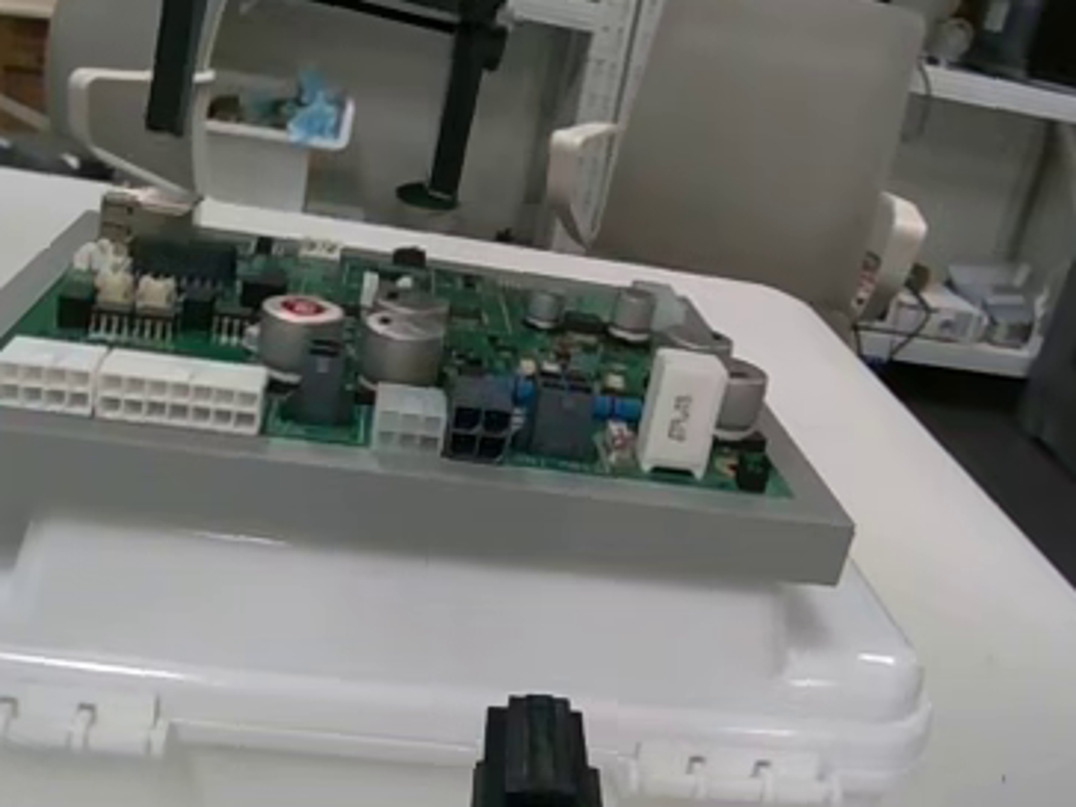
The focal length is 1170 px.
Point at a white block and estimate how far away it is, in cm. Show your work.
Location: (681, 409)
Edge pixels: (671, 468), (694, 352)
Apparent size = sqrt((694 - 671)^2 + (468 - 352)^2) = 118 px
Physical size: about 2.6 cm
Depth = focal length * physical size / apparent size = 1170 * 2.6 / 118 = 25.8 cm
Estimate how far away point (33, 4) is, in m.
2.359
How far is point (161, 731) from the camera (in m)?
0.240
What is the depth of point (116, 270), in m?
0.294
